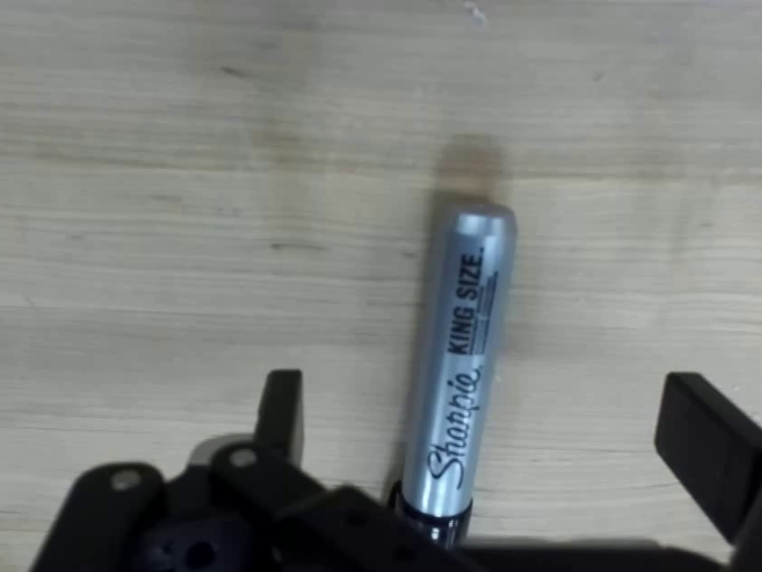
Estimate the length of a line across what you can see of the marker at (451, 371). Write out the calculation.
True span: about 2.0 cm
Endpoints: (416, 366), (491, 378)
Apparent span = sqrt((491 - 416)^2 + (378 - 366)^2) = 76 px
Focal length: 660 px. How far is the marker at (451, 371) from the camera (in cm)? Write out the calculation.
Depth = focal length * true span / apparent span = 660 * 2.0 / 76 = 17.4 cm
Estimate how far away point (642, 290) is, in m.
0.187
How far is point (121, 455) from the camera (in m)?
0.216
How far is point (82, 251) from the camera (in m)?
0.188
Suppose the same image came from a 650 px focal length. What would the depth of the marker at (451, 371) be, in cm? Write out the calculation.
Depth = focal length * true span / apparent span = 650 * 2.0 / 76 = 17.1 cm
